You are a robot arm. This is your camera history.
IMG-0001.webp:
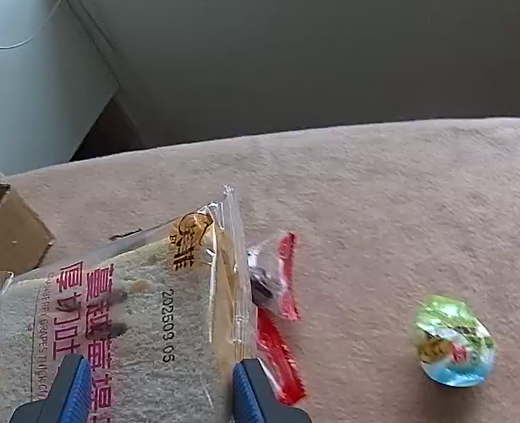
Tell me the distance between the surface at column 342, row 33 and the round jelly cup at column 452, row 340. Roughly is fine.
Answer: 0.62 metres
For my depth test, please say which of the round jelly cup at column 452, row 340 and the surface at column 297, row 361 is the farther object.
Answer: the surface at column 297, row 361
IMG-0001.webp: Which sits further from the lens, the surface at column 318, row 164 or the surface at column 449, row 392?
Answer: the surface at column 318, row 164
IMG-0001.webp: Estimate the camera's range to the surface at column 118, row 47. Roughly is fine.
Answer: 0.80 metres
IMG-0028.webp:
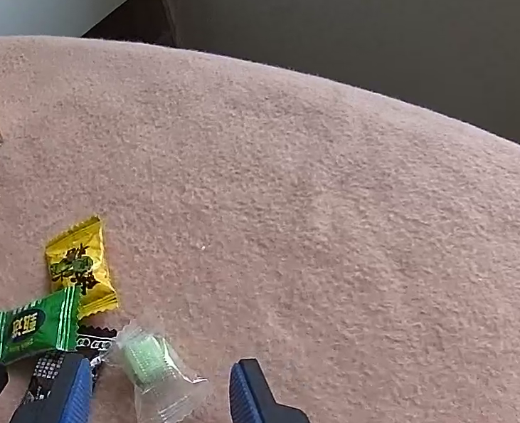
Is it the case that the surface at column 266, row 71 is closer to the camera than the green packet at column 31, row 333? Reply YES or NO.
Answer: NO
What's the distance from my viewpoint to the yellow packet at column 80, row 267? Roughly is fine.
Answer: 0.15 metres
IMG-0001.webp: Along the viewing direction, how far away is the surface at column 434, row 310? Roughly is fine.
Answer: 0.20 metres
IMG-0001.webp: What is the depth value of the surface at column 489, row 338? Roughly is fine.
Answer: 0.19 metres
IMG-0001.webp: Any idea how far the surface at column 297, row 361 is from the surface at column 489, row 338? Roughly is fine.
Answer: 0.10 metres
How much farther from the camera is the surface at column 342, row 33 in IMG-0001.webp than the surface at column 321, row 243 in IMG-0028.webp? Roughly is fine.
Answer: 0.53 metres
